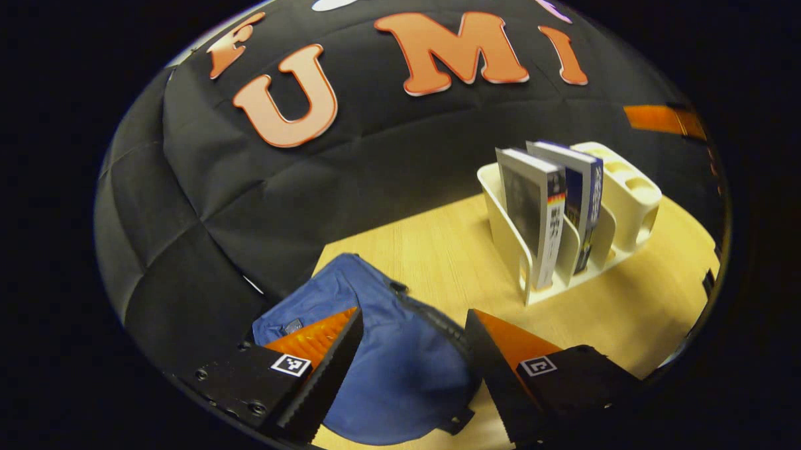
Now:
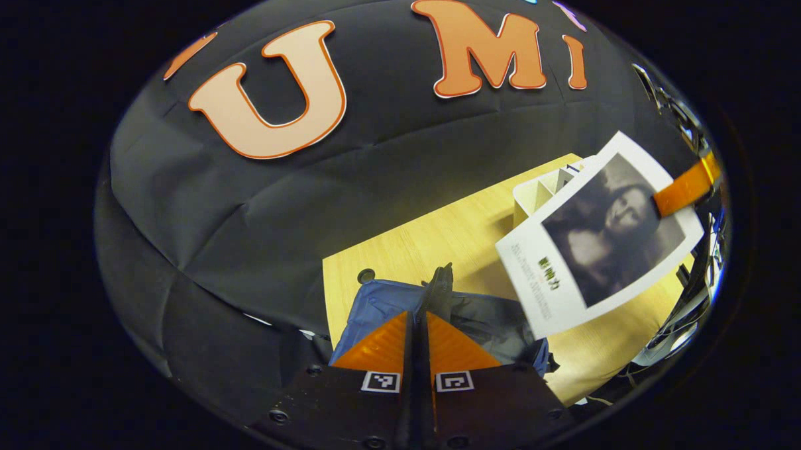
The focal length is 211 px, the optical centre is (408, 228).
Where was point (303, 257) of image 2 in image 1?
[305, 236]
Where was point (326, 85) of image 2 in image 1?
[322, 92]
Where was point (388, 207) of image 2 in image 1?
[382, 199]
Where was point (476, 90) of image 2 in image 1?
[446, 87]
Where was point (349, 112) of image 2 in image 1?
[340, 112]
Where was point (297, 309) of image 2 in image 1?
[288, 285]
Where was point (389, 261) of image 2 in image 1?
[377, 255]
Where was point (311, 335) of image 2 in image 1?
hidden
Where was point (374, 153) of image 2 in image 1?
[364, 146]
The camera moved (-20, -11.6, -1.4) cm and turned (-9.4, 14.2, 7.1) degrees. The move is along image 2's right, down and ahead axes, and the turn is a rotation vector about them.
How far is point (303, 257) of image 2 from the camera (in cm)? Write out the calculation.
Same point in image 1: (305, 236)
Lens distortion: too large to triangulate
Depth ~ 61.6 cm
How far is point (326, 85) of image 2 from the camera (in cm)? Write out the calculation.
Same point in image 1: (322, 92)
Lens distortion: too large to triangulate
Depth ~ 27.2 cm
